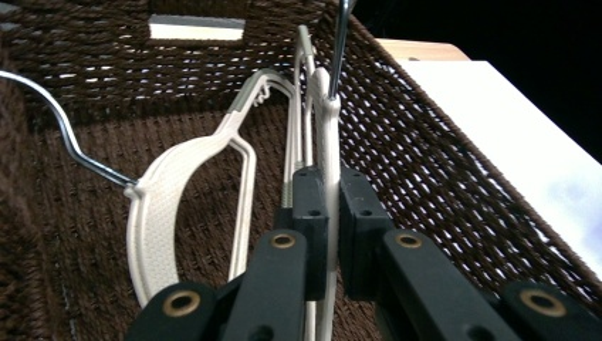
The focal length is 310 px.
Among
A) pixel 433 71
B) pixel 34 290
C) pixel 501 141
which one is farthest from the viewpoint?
pixel 433 71

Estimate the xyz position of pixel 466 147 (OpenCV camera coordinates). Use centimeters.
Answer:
(12.2, -1.7, 22.4)

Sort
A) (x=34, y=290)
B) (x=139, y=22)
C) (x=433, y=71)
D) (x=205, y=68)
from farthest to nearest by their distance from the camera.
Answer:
(x=433, y=71) > (x=205, y=68) > (x=139, y=22) > (x=34, y=290)

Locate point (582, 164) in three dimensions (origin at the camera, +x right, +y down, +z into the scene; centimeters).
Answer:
(55.7, -1.1, 60.0)

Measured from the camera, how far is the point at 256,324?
4.9 centimetres

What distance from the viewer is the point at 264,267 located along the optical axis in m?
0.062

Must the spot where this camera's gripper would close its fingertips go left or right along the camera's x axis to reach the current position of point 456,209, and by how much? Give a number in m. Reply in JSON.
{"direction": "right", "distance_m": 0.111}

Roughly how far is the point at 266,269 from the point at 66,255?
7.66 inches

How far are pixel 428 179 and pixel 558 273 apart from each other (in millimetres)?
101

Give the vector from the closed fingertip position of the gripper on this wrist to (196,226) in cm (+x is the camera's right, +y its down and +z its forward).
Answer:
(-8.9, 3.6, 12.0)

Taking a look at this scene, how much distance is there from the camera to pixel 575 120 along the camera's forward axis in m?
1.006

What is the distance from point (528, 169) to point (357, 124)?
1.258 ft

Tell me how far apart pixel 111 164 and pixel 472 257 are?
287mm

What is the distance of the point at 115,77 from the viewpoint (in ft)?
0.819

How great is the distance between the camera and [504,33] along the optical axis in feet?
3.681

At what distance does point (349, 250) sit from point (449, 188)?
189mm

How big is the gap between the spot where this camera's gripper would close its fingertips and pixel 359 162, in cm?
20.2

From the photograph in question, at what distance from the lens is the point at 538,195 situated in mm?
464

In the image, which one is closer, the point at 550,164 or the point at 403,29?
the point at 550,164

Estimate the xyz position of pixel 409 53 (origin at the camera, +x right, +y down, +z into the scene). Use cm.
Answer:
(23.3, -24.7, 64.9)

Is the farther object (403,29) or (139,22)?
(403,29)

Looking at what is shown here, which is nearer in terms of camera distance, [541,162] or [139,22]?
[139,22]

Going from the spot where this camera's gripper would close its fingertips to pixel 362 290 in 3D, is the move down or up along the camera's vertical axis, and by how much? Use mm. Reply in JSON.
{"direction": "down", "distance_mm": 25}

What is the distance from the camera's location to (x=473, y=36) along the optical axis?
1.211 metres

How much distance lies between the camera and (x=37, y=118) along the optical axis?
0.235 metres

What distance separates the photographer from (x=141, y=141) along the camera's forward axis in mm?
258

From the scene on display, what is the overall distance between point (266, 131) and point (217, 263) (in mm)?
144
